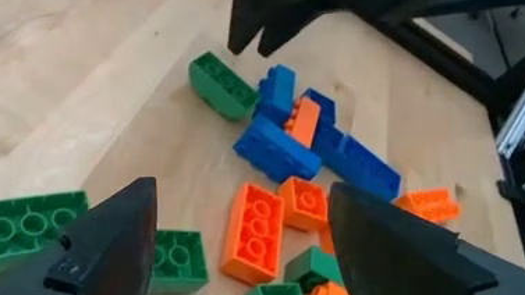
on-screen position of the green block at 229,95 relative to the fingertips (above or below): above
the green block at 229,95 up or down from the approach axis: down
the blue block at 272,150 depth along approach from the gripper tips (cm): 23.4
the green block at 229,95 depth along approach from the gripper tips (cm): 27.2
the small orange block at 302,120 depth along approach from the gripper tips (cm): 27.5
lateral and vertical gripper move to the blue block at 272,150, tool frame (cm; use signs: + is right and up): [4.4, -8.2]
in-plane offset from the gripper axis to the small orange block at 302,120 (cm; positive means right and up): [7.6, -7.0]
